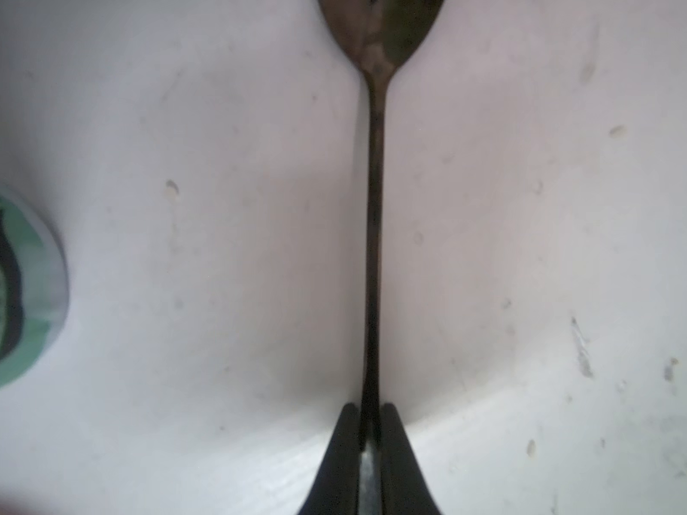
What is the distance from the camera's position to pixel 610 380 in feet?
0.30

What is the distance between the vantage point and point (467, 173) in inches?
3.28

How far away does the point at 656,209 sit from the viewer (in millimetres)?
82

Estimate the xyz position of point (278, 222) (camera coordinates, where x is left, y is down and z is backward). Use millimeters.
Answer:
(19, -10, -88)

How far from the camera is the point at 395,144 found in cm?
8.3

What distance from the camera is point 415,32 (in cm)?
7.5

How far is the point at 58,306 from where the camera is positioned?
89 millimetres

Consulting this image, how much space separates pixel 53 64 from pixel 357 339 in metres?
0.11

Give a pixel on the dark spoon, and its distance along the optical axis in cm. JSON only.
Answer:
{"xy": [373, 223], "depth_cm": 8.6}

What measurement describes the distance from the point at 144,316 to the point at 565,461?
0.479 ft

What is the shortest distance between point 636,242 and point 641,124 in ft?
0.11

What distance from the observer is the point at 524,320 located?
0.09 meters

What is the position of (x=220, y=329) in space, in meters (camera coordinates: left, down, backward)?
(0.038, 0.021, -0.093)

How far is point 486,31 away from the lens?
7.8 cm

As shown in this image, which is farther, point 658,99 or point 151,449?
point 151,449

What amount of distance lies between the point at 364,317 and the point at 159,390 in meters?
0.07
